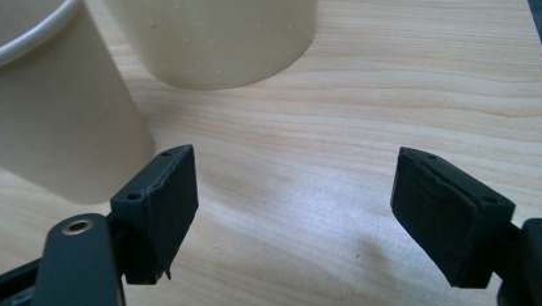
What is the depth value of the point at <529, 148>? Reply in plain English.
In this image, the depth of the point at <529, 148> is roughly 133mm.
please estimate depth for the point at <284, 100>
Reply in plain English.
The estimated depth of the point at <284, 100> from the camera is 168mm.
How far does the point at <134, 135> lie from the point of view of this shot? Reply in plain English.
The point at <134, 135> has a depth from the camera of 134mm.
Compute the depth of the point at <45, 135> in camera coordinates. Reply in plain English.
The point at <45, 135> appears at a camera distance of 96mm.
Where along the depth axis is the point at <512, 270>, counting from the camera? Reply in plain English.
The camera sees the point at <512, 270> at a depth of 60mm.
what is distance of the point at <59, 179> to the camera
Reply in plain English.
From the lens, the point at <59, 179> is about 117mm away.
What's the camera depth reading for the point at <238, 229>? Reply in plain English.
The camera depth at the point at <238, 229> is 124mm.
